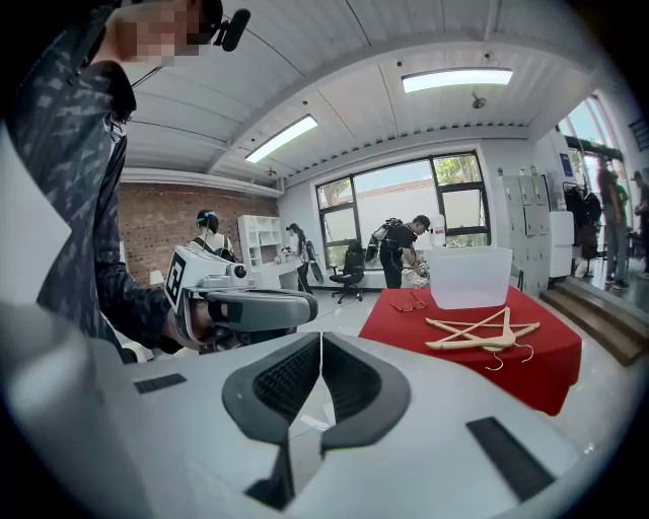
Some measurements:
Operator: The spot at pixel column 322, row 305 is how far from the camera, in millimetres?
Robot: 2938 mm
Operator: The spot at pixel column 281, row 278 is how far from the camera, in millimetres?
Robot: 4161 mm
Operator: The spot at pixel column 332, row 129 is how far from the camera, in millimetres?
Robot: 2123 mm
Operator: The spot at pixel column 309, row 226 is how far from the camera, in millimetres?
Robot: 3913 mm
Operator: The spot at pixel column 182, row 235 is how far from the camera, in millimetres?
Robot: 2206 mm
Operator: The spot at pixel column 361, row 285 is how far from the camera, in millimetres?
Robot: 3373 mm
